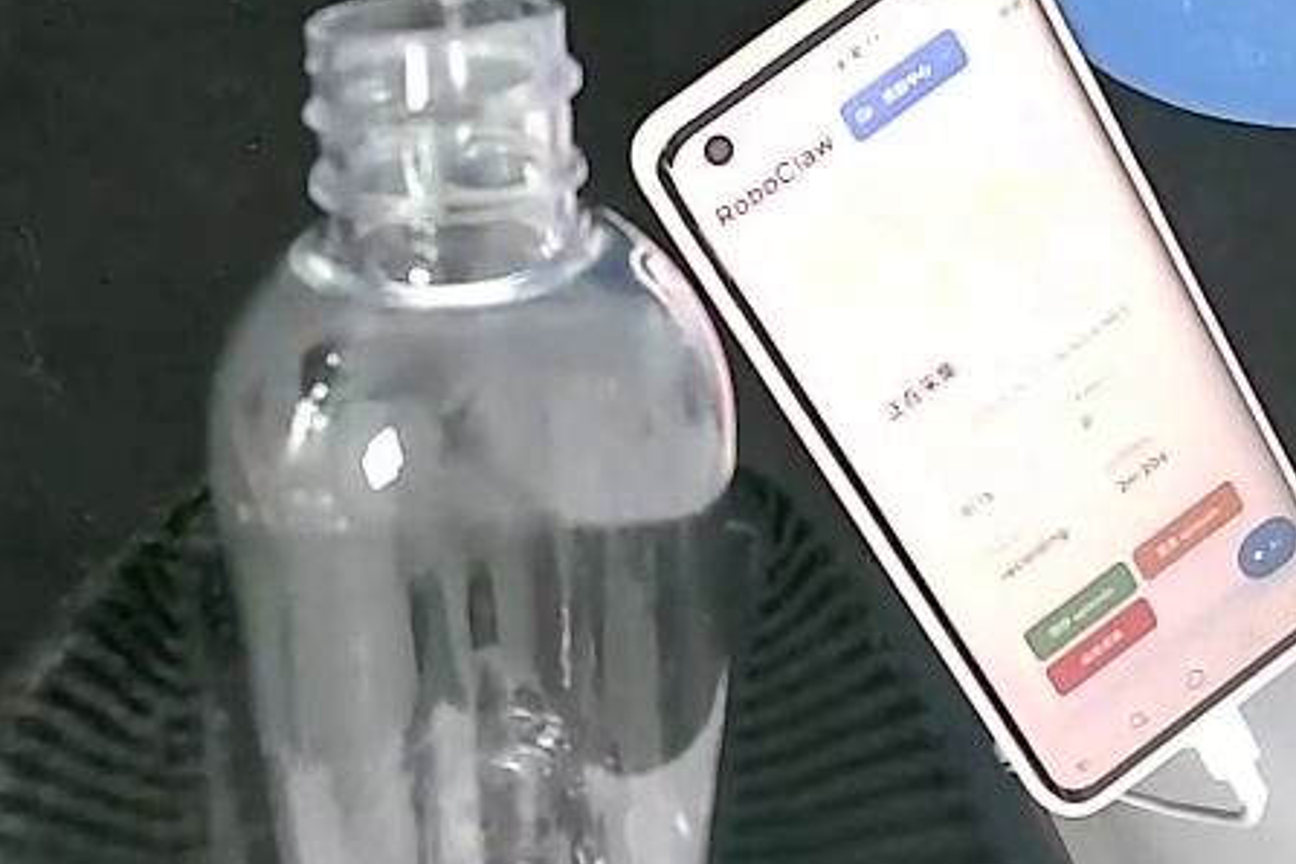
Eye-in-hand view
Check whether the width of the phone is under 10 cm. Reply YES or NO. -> YES
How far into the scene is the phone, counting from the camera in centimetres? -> 23.2 cm
